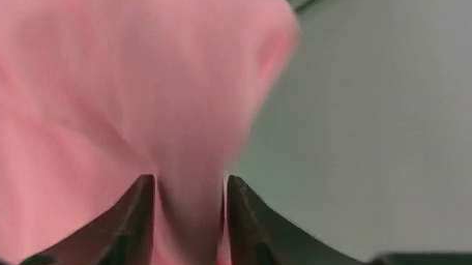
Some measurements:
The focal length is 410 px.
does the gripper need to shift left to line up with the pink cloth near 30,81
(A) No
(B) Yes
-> (B) Yes
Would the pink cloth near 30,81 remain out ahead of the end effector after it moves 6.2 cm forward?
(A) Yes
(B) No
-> (B) No
